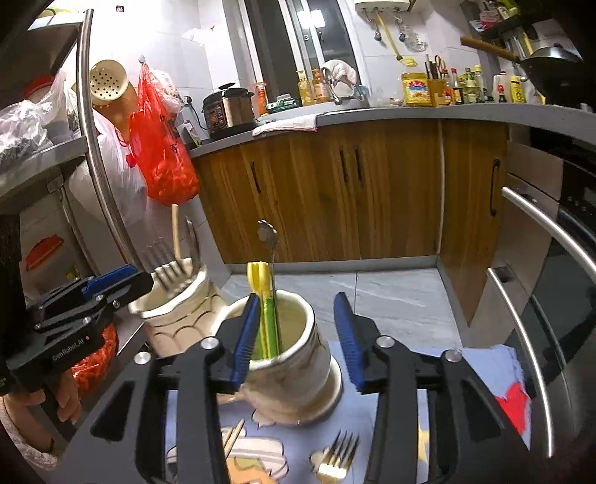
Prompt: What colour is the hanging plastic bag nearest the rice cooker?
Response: Bright red-orange

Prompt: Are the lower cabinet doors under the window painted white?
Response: No, they're brown wood-grain.

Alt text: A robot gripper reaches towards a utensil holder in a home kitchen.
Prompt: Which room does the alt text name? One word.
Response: Kitchen

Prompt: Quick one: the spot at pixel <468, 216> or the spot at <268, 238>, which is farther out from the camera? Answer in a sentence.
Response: Looking at the spot at <268, 238> and the spot at pixel <468, 216>, the one further back is the spot at pixel <468, 216>.

